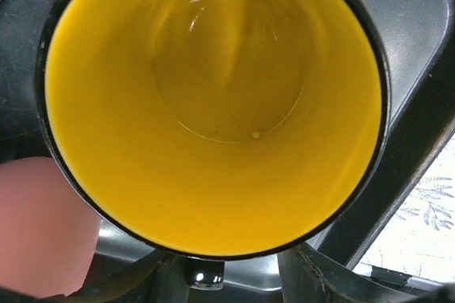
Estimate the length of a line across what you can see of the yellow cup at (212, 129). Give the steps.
Actual span: about 8.5 cm
Edges: (44, 129), (385, 129)
Apparent span = 385 - 44 = 341 px
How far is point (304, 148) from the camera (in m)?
0.116
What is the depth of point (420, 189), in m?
0.188
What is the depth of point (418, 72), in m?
0.149
